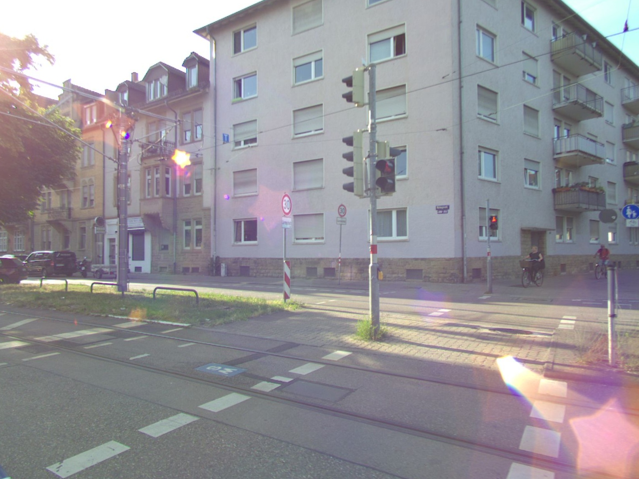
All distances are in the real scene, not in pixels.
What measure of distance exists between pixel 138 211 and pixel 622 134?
3728 cm

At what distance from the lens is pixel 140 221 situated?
28319mm

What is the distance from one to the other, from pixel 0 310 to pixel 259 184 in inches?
592

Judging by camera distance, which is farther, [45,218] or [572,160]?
[45,218]

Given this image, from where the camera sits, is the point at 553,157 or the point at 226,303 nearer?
the point at 226,303

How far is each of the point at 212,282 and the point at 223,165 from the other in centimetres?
722

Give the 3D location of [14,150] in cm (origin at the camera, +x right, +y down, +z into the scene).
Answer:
(-1172, -333, 1533)

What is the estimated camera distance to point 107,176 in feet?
106

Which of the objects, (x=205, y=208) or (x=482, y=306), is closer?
(x=482, y=306)

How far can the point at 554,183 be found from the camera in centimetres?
2531

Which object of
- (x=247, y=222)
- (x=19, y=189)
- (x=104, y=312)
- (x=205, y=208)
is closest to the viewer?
(x=104, y=312)

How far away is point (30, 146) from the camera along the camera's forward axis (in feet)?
57.0

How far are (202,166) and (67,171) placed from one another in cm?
920

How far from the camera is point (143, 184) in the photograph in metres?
28.4

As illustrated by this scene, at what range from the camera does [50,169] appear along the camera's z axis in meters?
17.8

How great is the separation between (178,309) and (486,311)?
777 cm

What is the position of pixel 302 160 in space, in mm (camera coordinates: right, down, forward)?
(-943, -4233, 22744)

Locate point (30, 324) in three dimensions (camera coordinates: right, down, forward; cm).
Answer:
(-641, 182, 887)

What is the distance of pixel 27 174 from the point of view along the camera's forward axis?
57.6 feet

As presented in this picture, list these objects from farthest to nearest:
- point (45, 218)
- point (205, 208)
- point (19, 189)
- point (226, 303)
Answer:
point (45, 218), point (205, 208), point (19, 189), point (226, 303)

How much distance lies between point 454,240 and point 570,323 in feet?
33.2

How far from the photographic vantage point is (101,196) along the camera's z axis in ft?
107

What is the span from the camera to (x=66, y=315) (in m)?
9.94
